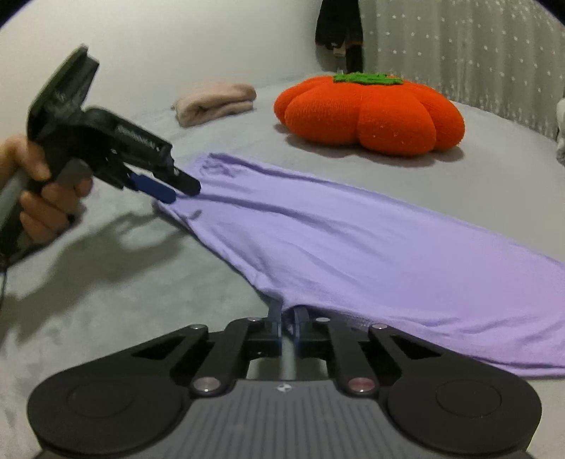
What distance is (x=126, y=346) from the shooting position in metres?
0.152

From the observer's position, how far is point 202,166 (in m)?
0.332

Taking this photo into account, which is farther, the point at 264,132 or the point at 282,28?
the point at 282,28

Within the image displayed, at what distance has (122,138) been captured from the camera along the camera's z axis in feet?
0.533

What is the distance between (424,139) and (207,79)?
1702 mm

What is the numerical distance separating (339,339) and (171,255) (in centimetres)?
18.5

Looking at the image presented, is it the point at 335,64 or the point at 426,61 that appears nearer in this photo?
the point at 426,61

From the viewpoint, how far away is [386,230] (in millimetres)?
219

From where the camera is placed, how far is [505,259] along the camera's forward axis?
0.174m

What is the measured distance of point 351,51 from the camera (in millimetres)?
1942

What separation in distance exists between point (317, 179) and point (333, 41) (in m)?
2.339

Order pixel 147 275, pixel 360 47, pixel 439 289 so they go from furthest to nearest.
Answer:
pixel 360 47
pixel 147 275
pixel 439 289

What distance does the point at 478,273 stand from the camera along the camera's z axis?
0.553ft

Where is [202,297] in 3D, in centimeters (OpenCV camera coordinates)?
(-5.9, 3.9, 18.4)

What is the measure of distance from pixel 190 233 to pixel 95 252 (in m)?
0.119

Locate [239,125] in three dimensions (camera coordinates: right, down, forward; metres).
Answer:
(-0.098, -0.265, 0.544)

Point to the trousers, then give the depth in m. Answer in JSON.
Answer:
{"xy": [353, 240], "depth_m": 0.213}

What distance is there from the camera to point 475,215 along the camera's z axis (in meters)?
0.233
